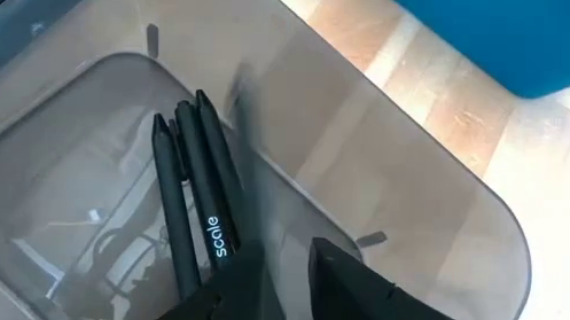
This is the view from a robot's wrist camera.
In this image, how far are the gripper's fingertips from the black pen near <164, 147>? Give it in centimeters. 9.0 centimeters.
